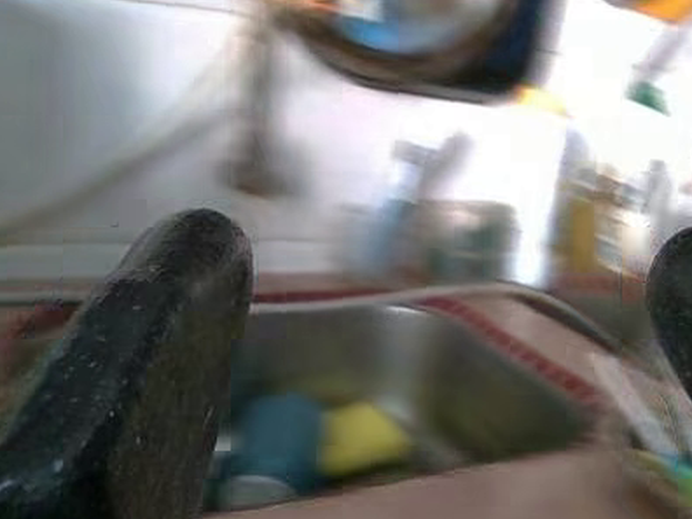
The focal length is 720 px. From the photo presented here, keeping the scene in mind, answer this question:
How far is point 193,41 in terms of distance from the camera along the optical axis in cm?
68.2

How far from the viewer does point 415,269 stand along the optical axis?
764mm

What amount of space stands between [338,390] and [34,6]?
1.521ft

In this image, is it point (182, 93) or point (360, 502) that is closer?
point (360, 502)

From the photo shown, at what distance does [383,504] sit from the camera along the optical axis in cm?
36.3

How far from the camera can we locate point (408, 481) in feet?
1.265

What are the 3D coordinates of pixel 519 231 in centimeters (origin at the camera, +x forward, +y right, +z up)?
(79.3, 19.9, 3.3)

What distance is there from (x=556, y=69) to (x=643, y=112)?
128mm

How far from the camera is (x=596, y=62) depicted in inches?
34.44

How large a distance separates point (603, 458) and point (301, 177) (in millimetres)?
449

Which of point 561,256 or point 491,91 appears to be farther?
point 561,256

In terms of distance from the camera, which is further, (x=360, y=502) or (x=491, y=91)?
(x=491, y=91)

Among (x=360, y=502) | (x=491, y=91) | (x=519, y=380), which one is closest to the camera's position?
(x=360, y=502)

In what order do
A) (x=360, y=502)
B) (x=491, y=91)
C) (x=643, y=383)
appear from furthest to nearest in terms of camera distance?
1. (x=491, y=91)
2. (x=643, y=383)
3. (x=360, y=502)

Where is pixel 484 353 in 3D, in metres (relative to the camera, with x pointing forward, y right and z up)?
(0.663, 0.131, -0.088)

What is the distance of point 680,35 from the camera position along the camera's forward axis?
0.904 meters

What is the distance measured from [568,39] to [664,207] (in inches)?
10.10

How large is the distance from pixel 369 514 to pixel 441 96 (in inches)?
21.51

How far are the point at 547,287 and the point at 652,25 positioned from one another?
39.4 cm

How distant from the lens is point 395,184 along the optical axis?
0.740m

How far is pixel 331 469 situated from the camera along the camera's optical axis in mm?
674

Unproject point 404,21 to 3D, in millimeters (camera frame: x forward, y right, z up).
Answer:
(687, 59, 240)

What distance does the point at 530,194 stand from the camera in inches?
30.79
